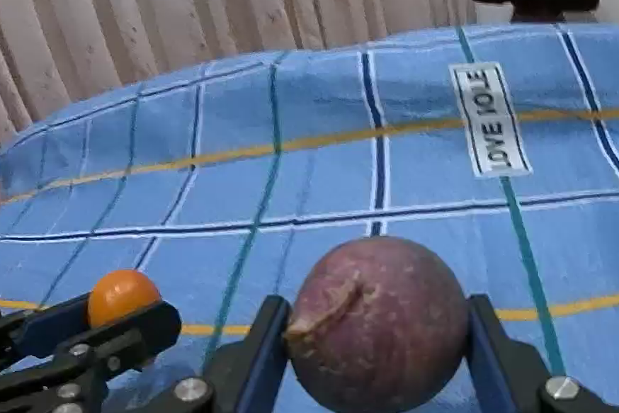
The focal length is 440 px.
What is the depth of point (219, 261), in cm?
24.0
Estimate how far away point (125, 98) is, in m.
0.381
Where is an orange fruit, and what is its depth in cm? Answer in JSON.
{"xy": [123, 293], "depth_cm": 15.1}
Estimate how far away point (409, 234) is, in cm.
23.0
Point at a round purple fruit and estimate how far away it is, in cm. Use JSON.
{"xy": [378, 324], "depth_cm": 9.1}
